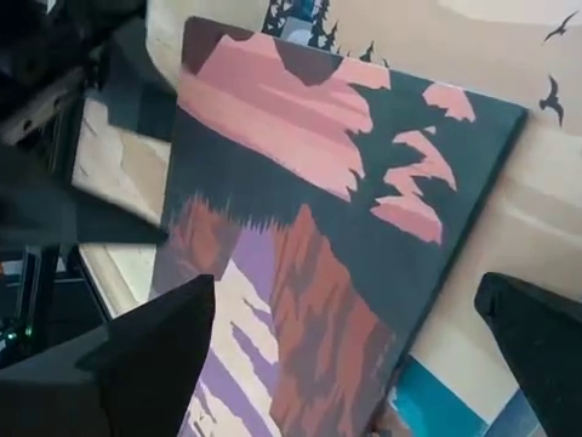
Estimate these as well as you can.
camera-to-spot at pixel (577, 330) distance = 0.071 m
the spot at pixel (44, 393) vs the spot at pixel (437, 22) nearer = The spot at pixel (44, 393)
the spot at pixel (577, 330) to the spot at pixel (131, 251) straight line = 0.359 m
